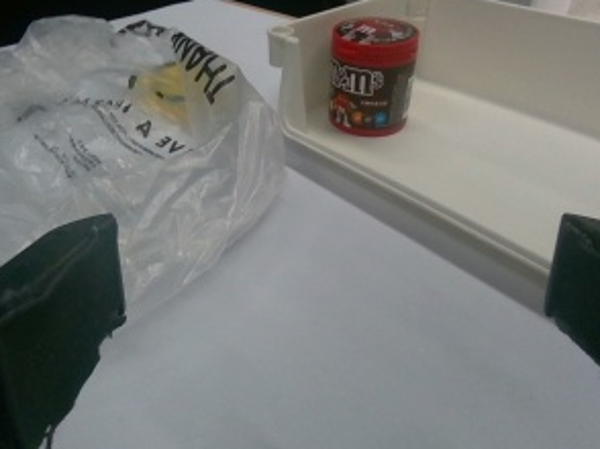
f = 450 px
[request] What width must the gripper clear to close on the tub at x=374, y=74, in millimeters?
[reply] around 58 millimeters
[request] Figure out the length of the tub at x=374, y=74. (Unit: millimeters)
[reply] around 88 millimeters
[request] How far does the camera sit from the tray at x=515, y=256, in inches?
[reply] around 9.1 inches
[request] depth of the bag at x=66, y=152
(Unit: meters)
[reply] around 0.319 meters
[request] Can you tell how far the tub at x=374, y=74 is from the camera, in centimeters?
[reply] around 31.4 centimeters
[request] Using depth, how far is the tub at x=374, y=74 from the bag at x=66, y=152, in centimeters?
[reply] around 22.8 centimeters
